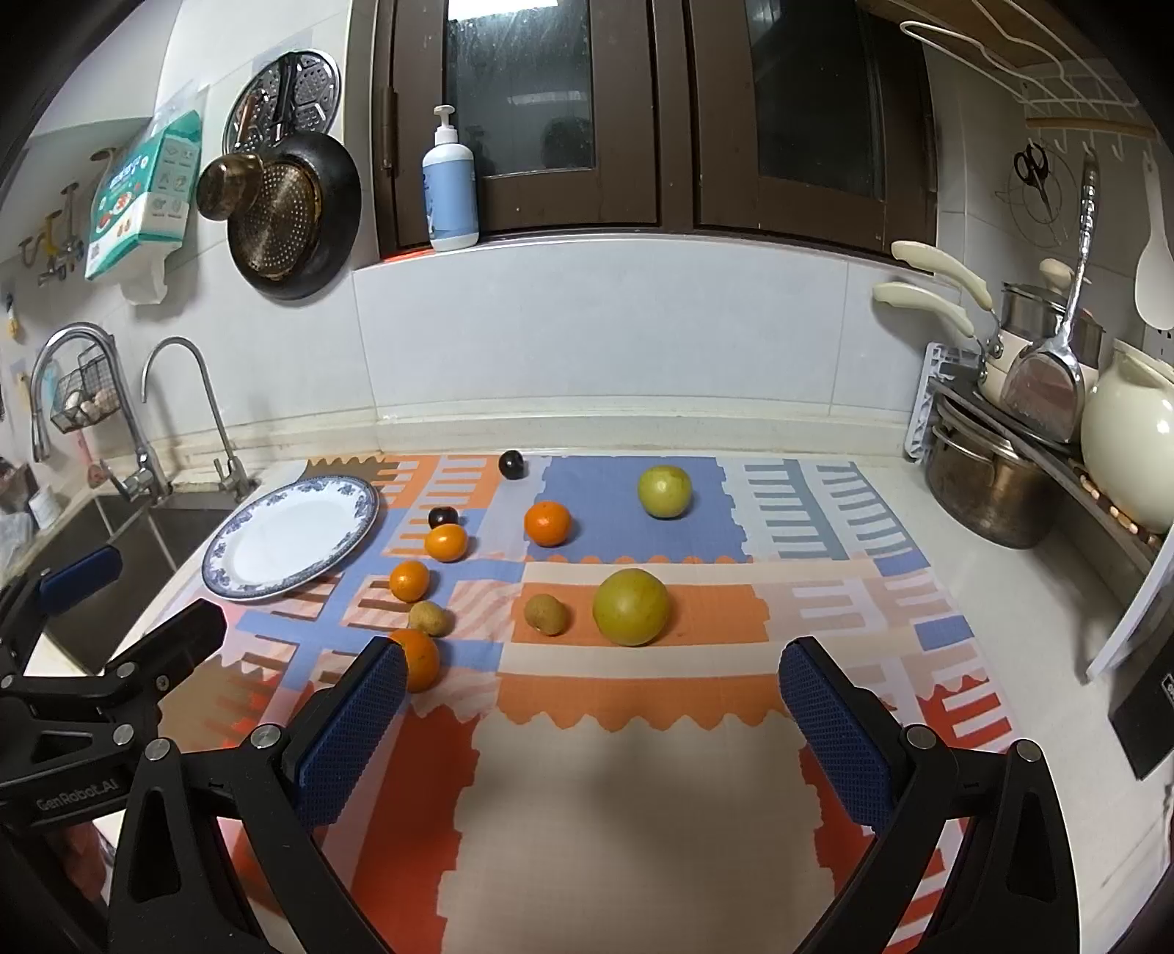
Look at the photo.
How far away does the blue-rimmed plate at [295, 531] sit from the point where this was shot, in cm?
40.6
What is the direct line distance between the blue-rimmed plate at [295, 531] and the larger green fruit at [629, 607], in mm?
367
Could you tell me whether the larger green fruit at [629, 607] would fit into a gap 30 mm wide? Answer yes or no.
no
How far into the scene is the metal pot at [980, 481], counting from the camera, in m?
0.344
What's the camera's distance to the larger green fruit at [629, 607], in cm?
27.1
